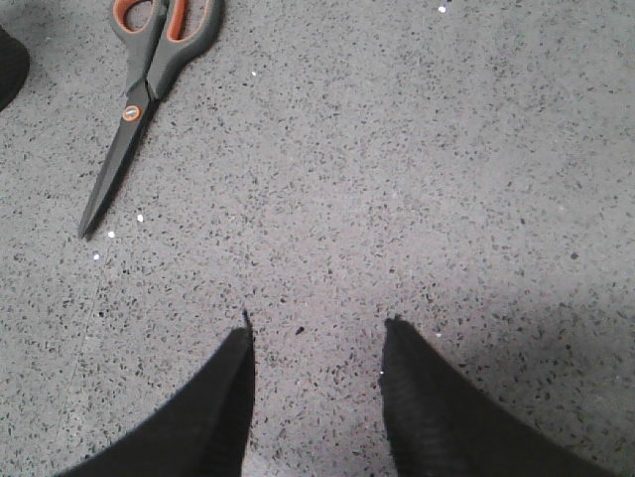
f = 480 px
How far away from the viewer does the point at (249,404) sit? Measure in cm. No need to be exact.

Depth: 11 cm.

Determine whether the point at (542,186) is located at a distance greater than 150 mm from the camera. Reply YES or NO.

YES

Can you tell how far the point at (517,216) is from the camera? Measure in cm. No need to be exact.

Roughly 24 cm from the viewpoint.

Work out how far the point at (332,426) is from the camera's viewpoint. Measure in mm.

I'd say 214 mm.

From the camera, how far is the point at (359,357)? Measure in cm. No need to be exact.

22 cm from the camera.

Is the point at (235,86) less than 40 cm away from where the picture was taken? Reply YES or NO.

YES

